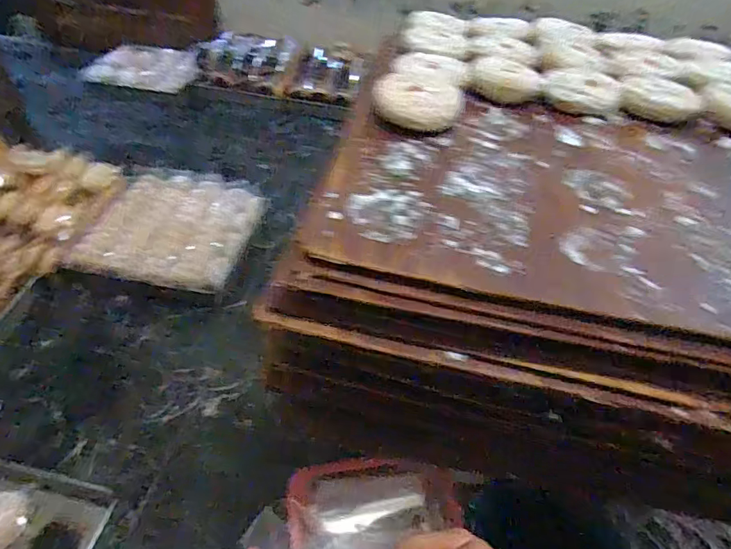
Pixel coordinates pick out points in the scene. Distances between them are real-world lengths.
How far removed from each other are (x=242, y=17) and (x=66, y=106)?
0.942m

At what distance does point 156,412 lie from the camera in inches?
40.00

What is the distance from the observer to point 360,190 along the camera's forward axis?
0.423 m

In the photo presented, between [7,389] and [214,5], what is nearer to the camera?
[7,389]

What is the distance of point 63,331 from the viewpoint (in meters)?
1.170

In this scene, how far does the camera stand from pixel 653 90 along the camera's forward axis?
55.9 cm

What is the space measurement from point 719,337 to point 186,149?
1.572 meters

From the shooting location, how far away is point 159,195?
140.2 centimetres

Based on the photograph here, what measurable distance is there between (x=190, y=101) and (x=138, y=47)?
0.462m

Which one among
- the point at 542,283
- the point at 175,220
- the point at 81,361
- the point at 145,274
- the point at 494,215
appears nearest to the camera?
the point at 542,283

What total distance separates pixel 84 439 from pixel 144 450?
0.117 metres

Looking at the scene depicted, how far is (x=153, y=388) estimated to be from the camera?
1.041 metres

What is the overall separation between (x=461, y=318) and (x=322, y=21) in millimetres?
2222

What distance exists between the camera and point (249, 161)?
5.339ft

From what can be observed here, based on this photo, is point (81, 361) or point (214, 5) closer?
point (81, 361)

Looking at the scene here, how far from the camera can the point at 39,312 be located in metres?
1.145

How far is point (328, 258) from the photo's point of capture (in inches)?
14.61

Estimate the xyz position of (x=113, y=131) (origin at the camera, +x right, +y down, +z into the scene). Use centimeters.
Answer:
(-86.5, -49.3, 165.5)

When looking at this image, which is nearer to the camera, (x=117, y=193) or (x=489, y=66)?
(x=489, y=66)

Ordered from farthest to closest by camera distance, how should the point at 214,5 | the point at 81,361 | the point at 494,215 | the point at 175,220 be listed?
the point at 214,5, the point at 175,220, the point at 81,361, the point at 494,215

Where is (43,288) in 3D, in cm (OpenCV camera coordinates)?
(-77.4, 3.3, 115.6)

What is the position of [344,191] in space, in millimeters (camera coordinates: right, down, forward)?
(-19, -72, 420)

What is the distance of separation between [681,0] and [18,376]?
242.9 cm
